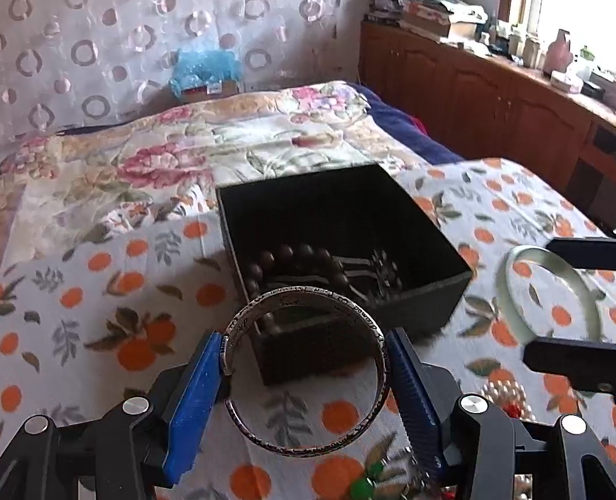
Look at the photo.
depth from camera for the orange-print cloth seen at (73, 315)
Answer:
~22.0 cm.
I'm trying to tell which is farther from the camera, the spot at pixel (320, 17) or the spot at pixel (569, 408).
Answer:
The spot at pixel (320, 17).
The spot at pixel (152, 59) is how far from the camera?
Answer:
~156.8 cm.
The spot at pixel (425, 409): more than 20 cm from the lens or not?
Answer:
No.
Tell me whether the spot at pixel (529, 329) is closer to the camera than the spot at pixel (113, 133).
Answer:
Yes.
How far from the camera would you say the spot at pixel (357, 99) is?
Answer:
~128.7 cm.
